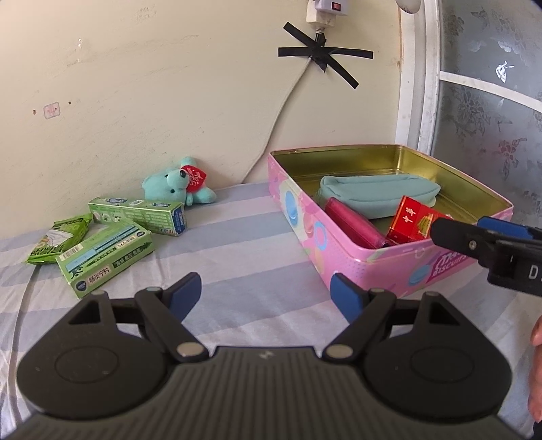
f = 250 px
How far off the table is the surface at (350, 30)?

31.5 cm

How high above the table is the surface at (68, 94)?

22.9 cm

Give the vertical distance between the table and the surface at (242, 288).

0.0 cm

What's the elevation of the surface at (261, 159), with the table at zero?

4.0 cm

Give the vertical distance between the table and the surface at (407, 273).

3.6 cm

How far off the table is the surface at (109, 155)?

10.2 cm

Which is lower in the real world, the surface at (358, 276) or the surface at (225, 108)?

The surface at (358, 276)

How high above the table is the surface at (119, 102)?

18.8 cm

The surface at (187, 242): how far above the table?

0.0 cm

